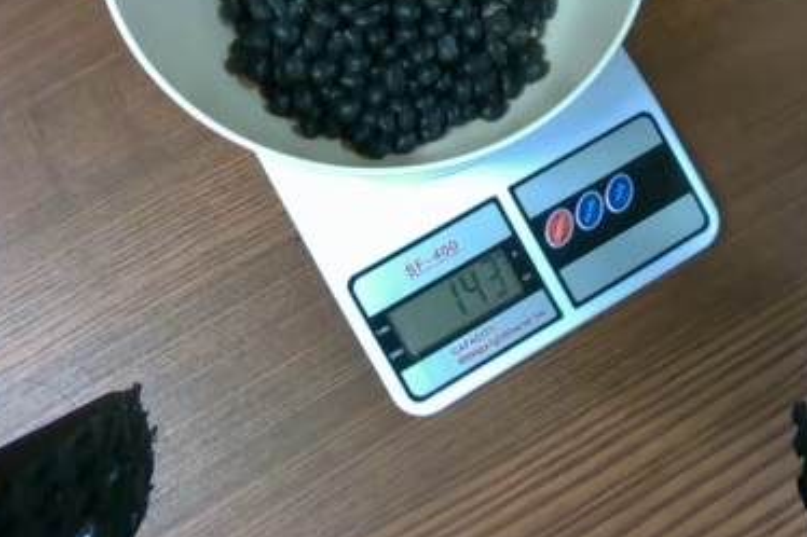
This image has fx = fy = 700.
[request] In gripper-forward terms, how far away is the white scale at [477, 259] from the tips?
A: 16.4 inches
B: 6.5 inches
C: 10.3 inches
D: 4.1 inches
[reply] B
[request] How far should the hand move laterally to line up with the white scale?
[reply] left 0.2 inches
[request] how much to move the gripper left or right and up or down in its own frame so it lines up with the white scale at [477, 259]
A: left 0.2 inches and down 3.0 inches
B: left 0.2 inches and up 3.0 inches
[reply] A
